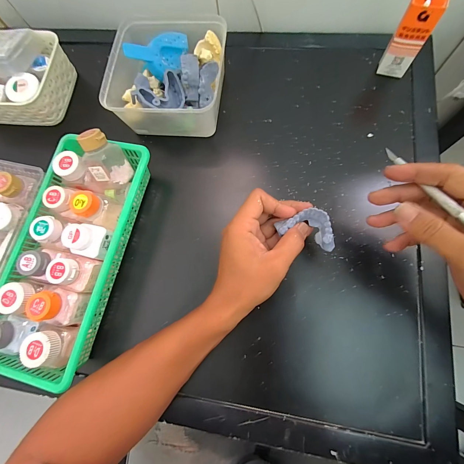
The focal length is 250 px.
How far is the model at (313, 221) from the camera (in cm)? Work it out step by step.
Opposite edges: (273, 225), (335, 246)
Actual span ≈ 7.3 cm
Span in pixels = √((335 - 273)² + (246 - 225)²) = 65 px
Distance = focal length × actual span / span in pixels = 250 × 7.3 / 65 = 28.1 cm
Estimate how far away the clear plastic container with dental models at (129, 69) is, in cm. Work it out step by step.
Opposite edges: (103, 77), (224, 77)
Actual span ≈ 18.1 cm
Span in pixels = 224 - 103 = 121 px
Distance = focal length × actual span / span in pixels = 250 × 18.1 / 121 = 37.4 cm
